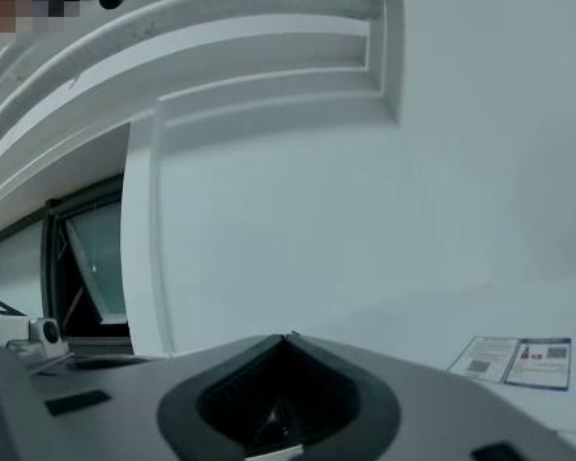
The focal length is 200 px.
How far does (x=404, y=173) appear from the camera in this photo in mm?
577

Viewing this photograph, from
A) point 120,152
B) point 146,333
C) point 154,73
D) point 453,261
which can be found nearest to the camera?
point 146,333

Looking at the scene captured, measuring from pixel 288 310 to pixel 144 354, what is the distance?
0.398 meters

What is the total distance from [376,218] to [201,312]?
543 millimetres

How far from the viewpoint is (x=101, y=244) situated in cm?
77.9

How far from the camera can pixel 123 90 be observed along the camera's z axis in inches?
21.45

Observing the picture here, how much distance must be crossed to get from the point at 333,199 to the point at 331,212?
4.0cm

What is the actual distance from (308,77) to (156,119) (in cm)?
58.9

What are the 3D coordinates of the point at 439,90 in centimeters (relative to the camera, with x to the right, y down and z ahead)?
(41.8, -38.9, 40.4)

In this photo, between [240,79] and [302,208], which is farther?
[240,79]

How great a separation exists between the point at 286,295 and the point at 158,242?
383 millimetres

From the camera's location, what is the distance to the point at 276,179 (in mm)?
558

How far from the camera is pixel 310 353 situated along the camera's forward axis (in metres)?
0.084

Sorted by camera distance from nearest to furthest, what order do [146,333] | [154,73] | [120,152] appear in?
1. [146,333]
2. [154,73]
3. [120,152]

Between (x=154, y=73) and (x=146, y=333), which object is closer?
(x=146, y=333)

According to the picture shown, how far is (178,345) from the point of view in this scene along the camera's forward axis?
17.25 inches

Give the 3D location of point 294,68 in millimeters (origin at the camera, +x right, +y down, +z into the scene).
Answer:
(28, -662, 682)

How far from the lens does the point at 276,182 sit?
1.823 ft

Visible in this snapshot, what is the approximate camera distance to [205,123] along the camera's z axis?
0.599m

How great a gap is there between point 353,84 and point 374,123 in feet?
0.709

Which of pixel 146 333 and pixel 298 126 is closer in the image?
pixel 146 333

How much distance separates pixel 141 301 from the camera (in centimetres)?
42.2

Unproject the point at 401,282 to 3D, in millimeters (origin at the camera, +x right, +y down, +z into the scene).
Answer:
(318, 145, 501)
